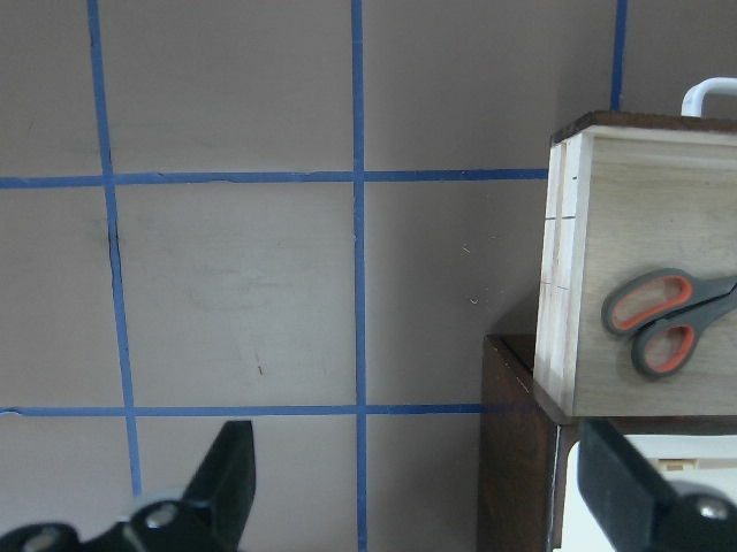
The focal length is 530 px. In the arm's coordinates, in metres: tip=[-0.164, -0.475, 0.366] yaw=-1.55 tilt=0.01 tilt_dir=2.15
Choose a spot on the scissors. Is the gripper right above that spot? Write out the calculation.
Scissors: at (662, 327)
Going straight down, the gripper lands at: (387, 293)
Offset right in the picture ≈ 0.207 m
Offset up in the picture ≈ -0.010 m
Picture right, in the arm's axes = (cos(yaw), sin(yaw)) = (cos(-1.55), sin(-1.55)) = (0.021, -1.000)
Picture up, in the arm's axes = (-sin(yaw), cos(yaw)) = (1.000, 0.021)
Move = offset right × picture right + offset up × picture up = 0.207 × (0.021, -1.000) + (-0.010) × (1.000, 0.021) = (-0.006, -0.207) m
New position = tip + move = (-0.164, -0.475) + (-0.006, -0.207) = (-0.170, -0.682) m
Length of the move = √((-0.006)² + (-0.207)²) = 0.207 m
Lined up (within 0.02 m)? 0.207 ≥ 0.02, so no
